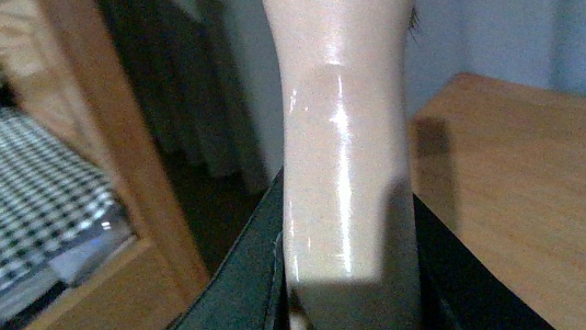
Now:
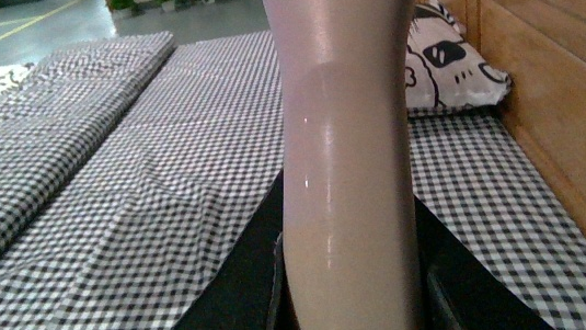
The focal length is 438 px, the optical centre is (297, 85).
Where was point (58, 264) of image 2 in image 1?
out of view
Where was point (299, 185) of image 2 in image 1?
moved
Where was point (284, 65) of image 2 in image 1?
moved
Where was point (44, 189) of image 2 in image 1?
out of view
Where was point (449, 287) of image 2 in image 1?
on the gripper
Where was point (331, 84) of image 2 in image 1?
moved
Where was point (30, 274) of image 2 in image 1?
out of view
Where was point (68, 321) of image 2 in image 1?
out of view
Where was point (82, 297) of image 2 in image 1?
out of view
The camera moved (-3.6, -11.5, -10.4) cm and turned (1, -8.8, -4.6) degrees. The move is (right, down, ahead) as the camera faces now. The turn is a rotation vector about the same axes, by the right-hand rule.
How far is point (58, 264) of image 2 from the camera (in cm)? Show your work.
In image 1: out of view, so can't triangulate
Estimated depth ≈ 77.0 cm
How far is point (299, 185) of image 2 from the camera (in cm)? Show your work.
In image 1: it moved, so can't triangulate
Estimated depth ≈ 7.5 cm
